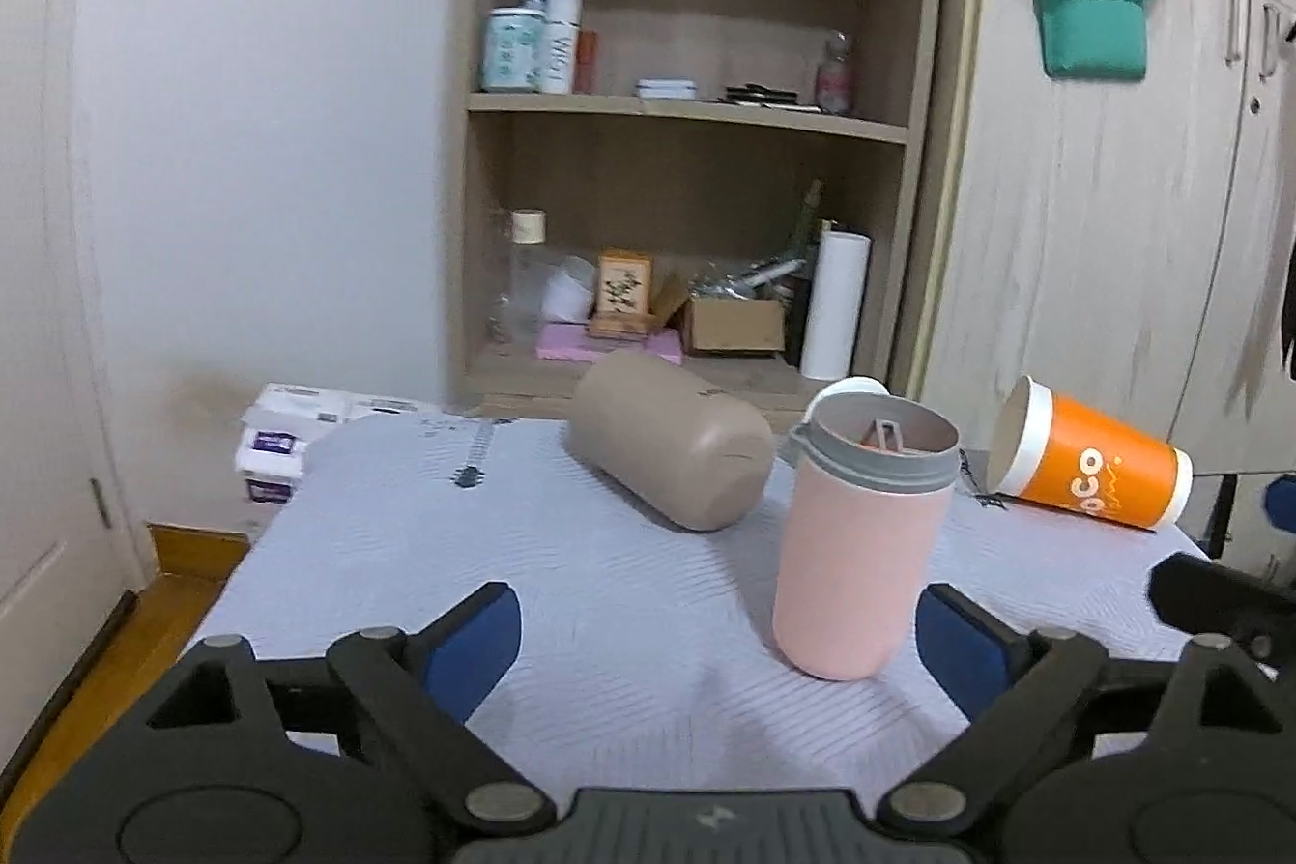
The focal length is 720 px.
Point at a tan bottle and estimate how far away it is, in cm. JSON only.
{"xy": [682, 445], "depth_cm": 36.4}
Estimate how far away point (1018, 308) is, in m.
0.723
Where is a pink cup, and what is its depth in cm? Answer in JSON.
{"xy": [876, 458], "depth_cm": 24.7}
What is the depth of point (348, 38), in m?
0.893
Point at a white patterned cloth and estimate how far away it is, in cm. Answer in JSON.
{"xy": [650, 676], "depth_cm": 28.9}
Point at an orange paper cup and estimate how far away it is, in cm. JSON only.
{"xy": [1064, 453], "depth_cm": 41.7}
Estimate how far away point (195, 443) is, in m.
1.134
